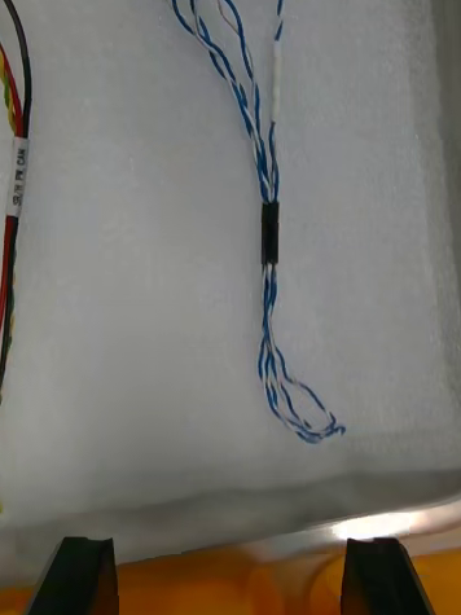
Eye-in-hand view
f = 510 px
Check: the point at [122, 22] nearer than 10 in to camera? Yes.
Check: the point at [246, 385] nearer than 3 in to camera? No.
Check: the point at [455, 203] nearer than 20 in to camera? Yes.
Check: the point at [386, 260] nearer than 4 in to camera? No.
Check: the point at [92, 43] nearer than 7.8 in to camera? Yes.
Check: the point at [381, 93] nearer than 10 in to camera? Yes.
